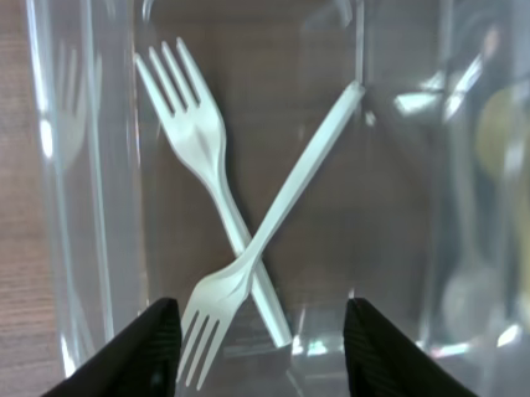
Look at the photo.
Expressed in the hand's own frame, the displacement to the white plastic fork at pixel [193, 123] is 1.4 inches left, 0.3 inches up and 4.6 inches forward.
